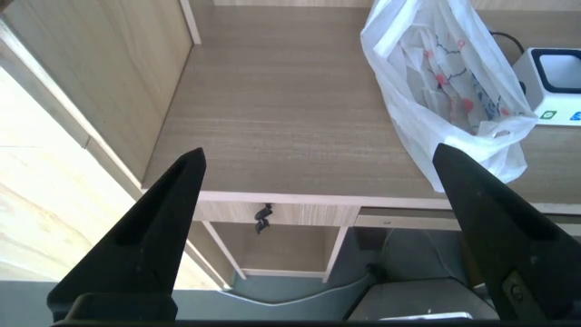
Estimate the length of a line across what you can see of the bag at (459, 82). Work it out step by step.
Physical size ≈ 18.1 cm
Edge pixels: (391, 117), (505, 59)
Apparent size = √((505 - 391)² + (117 - 59)²) = 128 px
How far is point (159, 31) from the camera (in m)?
0.46
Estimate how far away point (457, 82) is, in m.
0.50
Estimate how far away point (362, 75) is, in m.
0.55
